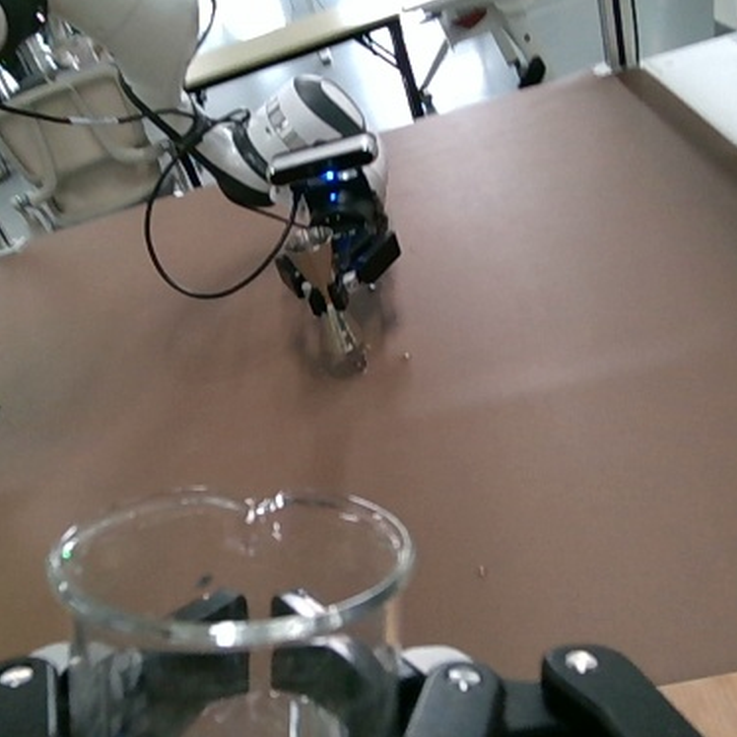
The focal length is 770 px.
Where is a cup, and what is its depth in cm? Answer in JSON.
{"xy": [237, 649], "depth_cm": 10.2}
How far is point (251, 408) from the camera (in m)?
0.767
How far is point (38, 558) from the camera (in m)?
0.680
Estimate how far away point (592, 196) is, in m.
0.905
